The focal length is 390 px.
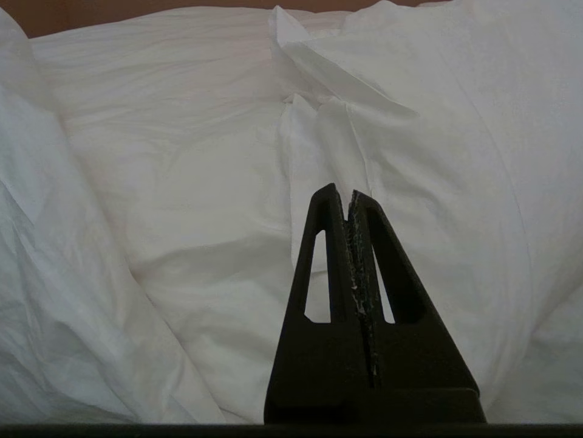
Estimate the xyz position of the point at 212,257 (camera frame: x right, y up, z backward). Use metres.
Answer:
(-0.067, -0.034, -0.346)

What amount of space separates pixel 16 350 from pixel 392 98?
15.02 inches

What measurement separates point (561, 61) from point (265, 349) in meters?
0.387

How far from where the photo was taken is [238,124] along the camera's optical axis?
1.479 feet

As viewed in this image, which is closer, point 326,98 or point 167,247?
point 167,247

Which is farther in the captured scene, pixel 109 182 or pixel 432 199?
pixel 109 182

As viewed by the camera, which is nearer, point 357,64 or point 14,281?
point 14,281

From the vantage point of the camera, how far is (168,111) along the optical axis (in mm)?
520

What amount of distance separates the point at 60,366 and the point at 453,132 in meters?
0.374

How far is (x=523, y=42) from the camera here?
38.0cm

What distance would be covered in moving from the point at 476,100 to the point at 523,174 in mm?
76

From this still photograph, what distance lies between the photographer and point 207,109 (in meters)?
0.520

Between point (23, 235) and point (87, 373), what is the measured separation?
0.122 metres

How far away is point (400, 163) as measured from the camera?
306 millimetres

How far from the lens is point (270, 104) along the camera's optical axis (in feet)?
1.694

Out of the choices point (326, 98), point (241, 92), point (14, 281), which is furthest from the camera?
point (241, 92)

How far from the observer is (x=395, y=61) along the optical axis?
0.362 meters

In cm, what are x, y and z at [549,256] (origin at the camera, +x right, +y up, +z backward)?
(20.1, -2.9, -29.1)

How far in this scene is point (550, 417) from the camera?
37.4 cm

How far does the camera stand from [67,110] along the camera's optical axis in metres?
0.551

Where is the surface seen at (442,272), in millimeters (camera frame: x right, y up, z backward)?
(110, -39, -278)

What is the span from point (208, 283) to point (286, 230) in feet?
0.272

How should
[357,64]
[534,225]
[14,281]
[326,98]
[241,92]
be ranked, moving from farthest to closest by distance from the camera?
[241,92] > [326,98] > [357,64] > [14,281] > [534,225]
